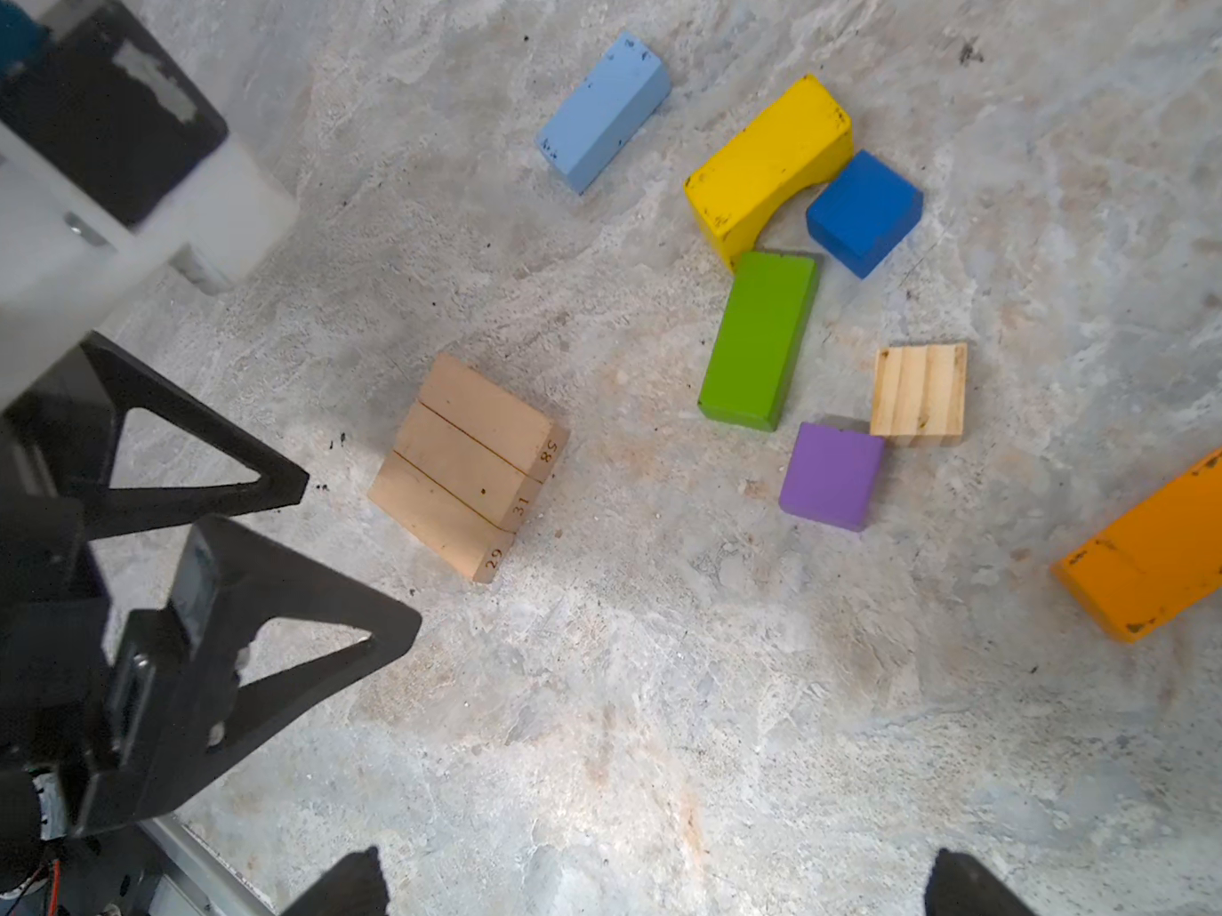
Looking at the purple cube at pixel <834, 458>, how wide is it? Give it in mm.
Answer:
The purple cube at pixel <834, 458>: about 29 millimeters.
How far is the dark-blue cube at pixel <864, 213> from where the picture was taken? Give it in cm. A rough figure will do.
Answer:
Approximately 22 centimeters.
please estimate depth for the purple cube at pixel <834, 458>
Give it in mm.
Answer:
Estimated at 211 millimeters.
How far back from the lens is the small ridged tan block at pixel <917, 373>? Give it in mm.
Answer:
The depth is 205 millimeters.
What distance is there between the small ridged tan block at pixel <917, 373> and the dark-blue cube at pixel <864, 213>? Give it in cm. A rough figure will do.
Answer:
I'd say 6 centimeters.
